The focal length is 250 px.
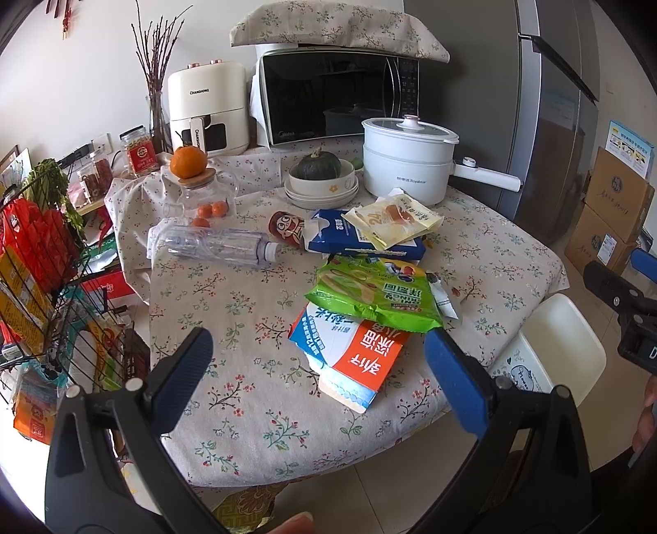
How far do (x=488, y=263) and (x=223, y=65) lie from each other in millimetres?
774

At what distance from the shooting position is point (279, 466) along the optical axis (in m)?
0.189

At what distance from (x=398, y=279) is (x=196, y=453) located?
0.323 metres

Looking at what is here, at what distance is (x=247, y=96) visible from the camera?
24.14 inches

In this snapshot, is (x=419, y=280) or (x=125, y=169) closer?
(x=419, y=280)

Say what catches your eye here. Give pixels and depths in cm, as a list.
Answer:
- table (246, 411): 23.4 cm

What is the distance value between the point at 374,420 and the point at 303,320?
0.472 ft

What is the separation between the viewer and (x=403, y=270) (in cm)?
35.0

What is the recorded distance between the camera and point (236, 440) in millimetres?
206

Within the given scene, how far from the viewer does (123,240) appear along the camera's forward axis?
0.582 metres

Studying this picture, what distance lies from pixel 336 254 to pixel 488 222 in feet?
1.376

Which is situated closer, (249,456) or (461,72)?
(249,456)

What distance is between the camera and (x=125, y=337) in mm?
398

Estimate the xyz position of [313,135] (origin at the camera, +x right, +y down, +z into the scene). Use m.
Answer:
(-0.011, -0.324, 0.612)

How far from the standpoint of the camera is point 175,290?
1.257ft

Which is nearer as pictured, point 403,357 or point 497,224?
point 403,357

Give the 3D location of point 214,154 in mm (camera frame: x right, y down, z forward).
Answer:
(-287, -288, 619)

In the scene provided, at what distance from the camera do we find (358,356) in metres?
0.247
